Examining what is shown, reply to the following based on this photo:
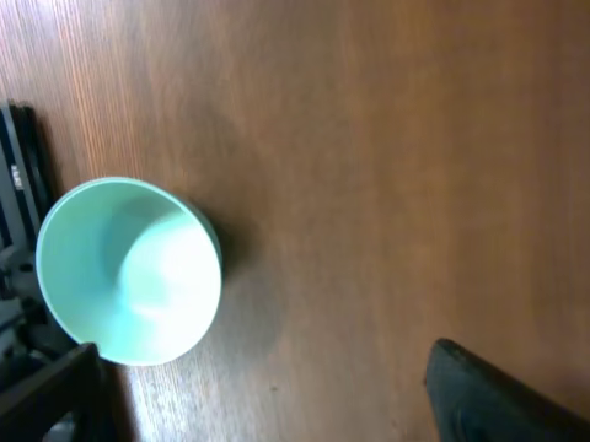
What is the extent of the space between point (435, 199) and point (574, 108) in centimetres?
8.9

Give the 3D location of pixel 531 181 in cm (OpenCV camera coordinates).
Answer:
(13.8, -2.3, 24.2)

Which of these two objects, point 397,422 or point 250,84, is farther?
point 397,422

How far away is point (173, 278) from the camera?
274 millimetres

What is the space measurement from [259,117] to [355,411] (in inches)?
8.36

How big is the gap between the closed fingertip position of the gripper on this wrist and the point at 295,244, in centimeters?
17.0

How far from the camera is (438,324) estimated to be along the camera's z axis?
0.867 feet

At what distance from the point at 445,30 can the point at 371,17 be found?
0.138ft

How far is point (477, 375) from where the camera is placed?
3.04 inches

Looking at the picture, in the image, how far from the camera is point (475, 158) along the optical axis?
242 mm

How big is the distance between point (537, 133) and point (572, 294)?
0.101 meters

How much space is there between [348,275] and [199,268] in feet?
0.330

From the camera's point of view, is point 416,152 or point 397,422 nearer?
point 416,152

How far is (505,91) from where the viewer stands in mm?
234

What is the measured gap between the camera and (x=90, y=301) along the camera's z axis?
25.9 centimetres

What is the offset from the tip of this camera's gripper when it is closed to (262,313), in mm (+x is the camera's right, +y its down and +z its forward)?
(-16, 30, 180)

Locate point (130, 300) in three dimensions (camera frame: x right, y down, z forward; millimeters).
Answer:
(-118, 57, 279)

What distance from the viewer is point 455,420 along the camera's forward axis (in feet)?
0.281

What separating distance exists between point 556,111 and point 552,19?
49 mm

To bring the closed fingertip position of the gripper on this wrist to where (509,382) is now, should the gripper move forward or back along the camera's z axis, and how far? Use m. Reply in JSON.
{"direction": "back", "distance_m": 0.022}

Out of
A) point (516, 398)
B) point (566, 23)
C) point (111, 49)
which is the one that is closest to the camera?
point (516, 398)

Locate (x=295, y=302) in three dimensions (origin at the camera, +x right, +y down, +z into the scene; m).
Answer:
(0.000, 0.055, 0.271)

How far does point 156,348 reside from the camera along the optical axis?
0.824 ft

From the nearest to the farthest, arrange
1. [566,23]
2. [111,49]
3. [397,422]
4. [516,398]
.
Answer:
[516,398], [566,23], [111,49], [397,422]

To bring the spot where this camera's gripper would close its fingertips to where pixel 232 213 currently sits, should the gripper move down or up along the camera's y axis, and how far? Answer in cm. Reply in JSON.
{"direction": "up", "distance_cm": 3.9}

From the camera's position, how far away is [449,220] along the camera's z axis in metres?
0.251

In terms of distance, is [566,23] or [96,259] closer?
[566,23]
